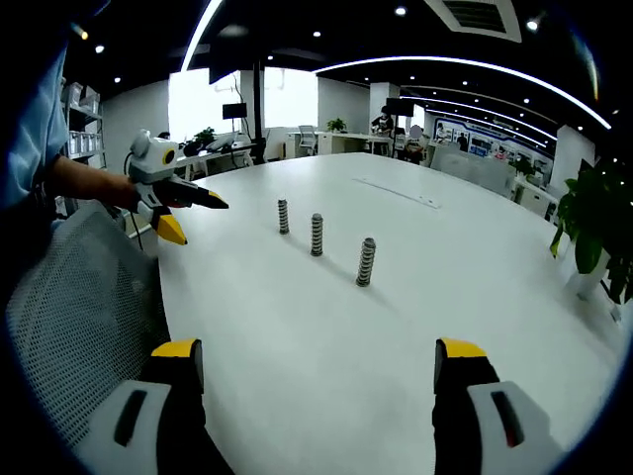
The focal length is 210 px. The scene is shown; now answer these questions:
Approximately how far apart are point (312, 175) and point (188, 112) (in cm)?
422.4

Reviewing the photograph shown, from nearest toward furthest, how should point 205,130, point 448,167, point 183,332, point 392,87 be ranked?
point 183,332 → point 448,167 → point 205,130 → point 392,87

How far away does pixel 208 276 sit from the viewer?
24.4 cm

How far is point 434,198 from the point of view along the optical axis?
0.528 metres

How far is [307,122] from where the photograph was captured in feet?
15.113

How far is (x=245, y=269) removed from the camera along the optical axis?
0.853ft

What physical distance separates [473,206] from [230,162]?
2762 mm

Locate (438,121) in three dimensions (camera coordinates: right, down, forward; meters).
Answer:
(3.928, -4.123, 5.202)

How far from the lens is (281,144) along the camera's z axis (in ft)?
14.902

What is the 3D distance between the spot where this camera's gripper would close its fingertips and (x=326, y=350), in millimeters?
53

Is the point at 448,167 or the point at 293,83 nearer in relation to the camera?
the point at 448,167

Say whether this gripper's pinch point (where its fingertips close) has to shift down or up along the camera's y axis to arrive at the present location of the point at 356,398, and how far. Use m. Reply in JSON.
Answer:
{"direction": "down", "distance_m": 0.057}

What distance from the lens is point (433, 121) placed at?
5.323 m

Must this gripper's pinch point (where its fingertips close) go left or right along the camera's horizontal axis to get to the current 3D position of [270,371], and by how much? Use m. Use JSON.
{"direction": "left", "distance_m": 0.045}

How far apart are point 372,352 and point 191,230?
0.374 metres

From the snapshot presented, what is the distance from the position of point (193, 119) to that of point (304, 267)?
457.2cm

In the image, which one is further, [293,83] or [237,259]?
[293,83]

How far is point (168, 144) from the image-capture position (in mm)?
203

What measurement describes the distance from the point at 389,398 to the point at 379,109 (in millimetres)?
6223

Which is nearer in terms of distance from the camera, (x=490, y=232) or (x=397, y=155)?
(x=490, y=232)

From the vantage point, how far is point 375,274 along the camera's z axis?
0.842 ft

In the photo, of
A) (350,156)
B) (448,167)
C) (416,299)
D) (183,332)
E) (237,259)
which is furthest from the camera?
(350,156)

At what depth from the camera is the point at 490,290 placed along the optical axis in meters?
0.219

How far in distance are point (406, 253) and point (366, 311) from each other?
0.134 metres

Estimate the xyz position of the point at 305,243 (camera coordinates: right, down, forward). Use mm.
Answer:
(-23, -2, 314)

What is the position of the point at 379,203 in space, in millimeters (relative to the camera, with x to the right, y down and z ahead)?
(138, -99, 467)

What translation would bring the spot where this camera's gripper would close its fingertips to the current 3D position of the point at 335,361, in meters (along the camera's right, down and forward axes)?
(0.009, 0.037, 0.033)
